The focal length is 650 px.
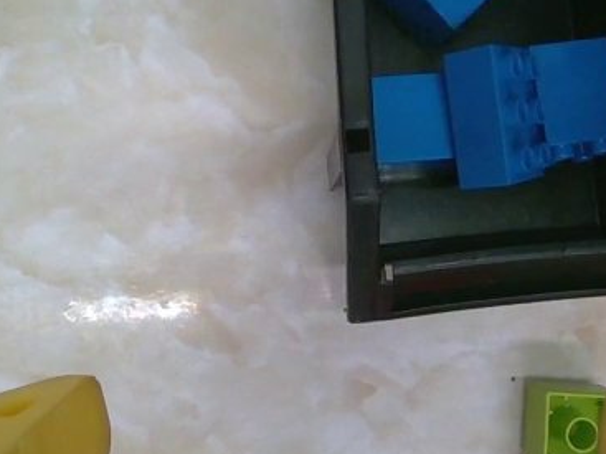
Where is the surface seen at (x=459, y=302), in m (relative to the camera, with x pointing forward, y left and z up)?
(0.229, -0.056, -0.027)

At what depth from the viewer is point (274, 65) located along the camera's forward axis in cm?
26.4

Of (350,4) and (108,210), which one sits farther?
(108,210)

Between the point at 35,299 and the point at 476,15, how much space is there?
0.690 feet

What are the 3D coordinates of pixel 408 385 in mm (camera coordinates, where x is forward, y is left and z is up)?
(262, -43, -63)

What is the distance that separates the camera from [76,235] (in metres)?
0.260

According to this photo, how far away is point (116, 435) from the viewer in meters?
0.258

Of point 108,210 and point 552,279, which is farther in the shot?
point 108,210

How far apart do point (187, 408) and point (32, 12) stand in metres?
0.169

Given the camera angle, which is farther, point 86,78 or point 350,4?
point 86,78

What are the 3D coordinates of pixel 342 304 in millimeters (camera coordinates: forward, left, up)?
(262, -16, -31)

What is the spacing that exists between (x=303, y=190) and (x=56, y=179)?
0.316 feet

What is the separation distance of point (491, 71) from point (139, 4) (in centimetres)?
14.5

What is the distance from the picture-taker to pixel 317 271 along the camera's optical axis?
0.262 meters

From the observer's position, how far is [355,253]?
0.200 metres

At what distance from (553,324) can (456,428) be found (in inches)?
2.29

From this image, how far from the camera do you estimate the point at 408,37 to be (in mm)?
262

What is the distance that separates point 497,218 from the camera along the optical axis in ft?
0.856

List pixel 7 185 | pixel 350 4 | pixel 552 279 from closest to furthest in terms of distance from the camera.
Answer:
pixel 350 4
pixel 552 279
pixel 7 185

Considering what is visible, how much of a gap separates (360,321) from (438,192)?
0.220 feet

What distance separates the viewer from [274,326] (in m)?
0.261

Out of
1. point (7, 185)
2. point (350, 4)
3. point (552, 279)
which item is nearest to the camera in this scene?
point (350, 4)

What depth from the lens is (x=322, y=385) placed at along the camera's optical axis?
0.261 m
